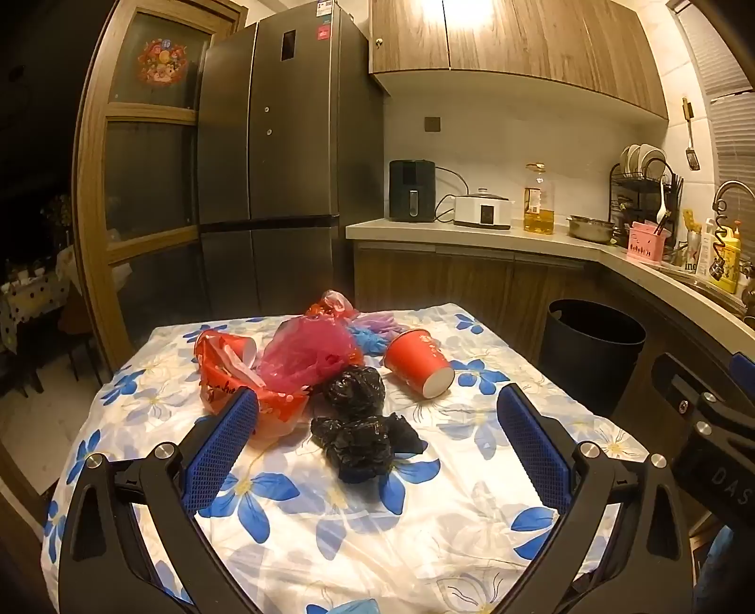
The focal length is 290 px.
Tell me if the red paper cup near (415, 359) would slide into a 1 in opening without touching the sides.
No.
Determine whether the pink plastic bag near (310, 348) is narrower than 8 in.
Yes.
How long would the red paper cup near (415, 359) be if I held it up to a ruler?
3.8 in.
